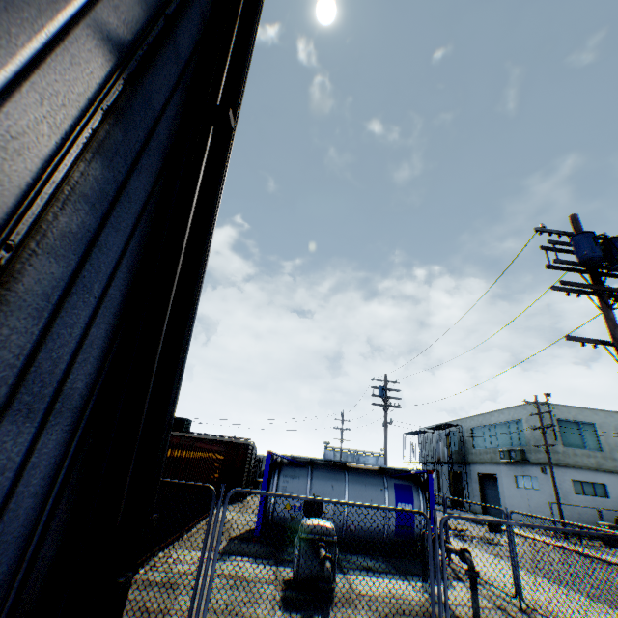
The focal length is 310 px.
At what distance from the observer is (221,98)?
423 cm

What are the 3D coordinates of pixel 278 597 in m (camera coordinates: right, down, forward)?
(-0.67, 6.38, 6.84)

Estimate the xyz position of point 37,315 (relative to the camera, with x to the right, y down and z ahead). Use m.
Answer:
(-1.67, 0.04, 1.90)

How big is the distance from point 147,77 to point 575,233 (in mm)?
9880

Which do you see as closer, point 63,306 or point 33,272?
point 33,272

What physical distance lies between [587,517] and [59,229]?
36.7 metres

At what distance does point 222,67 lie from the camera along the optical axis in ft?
13.9

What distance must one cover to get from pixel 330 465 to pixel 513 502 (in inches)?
1065

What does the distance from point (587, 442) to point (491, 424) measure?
8.03m

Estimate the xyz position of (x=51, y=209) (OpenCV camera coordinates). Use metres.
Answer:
(-1.58, -0.61, 1.90)

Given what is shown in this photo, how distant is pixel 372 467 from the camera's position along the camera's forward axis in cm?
1332

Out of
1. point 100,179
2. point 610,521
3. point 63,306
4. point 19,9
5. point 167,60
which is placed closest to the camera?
point 19,9

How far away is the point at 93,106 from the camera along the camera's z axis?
2.12 meters

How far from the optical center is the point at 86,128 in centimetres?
209

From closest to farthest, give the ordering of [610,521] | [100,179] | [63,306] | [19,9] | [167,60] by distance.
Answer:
[19,9] → [63,306] → [100,179] → [167,60] → [610,521]

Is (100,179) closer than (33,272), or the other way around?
(33,272)

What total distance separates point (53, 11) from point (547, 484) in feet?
118

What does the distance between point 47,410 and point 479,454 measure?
41.9 m

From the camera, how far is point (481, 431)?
35.4m

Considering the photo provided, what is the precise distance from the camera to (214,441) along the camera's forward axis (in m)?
21.6

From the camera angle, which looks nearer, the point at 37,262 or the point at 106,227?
the point at 37,262

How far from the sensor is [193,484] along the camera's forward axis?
17.6 ft

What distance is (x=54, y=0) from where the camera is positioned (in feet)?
5.69
